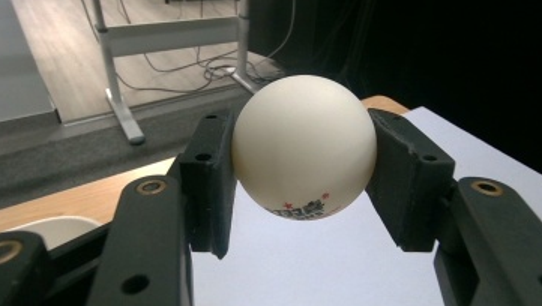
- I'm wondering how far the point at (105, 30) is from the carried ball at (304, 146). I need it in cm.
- It's about 176.1 centimetres.
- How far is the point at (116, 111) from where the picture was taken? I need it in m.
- Its depth is about 1.712 metres.
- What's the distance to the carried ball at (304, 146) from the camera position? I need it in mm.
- Depth: 93 millimetres.
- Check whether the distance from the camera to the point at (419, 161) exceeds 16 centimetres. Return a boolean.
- False
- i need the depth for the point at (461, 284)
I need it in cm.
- Somewhere near 7.0 centimetres.
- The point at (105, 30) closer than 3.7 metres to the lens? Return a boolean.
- True
